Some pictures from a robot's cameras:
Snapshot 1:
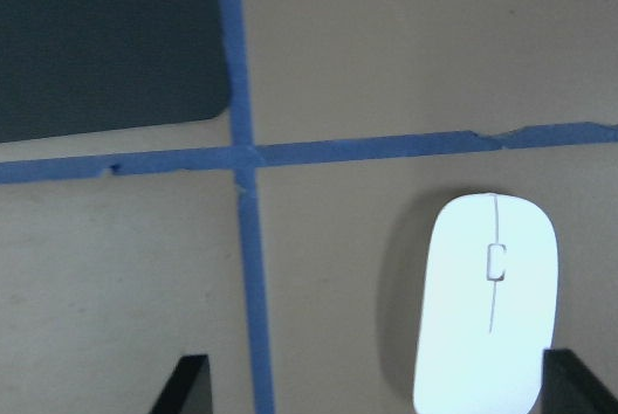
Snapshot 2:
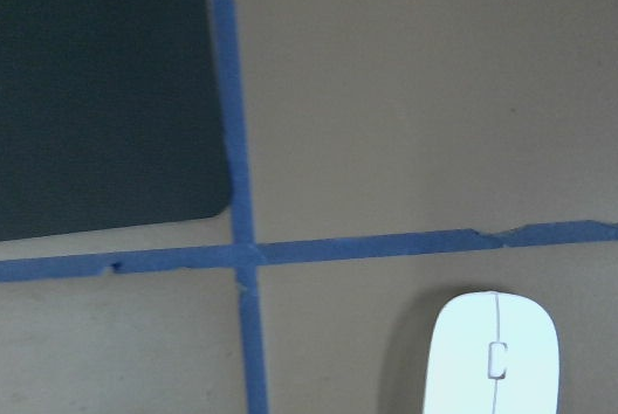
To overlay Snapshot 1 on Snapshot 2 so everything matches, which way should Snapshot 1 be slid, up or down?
down
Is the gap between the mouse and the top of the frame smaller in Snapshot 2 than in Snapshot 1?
no
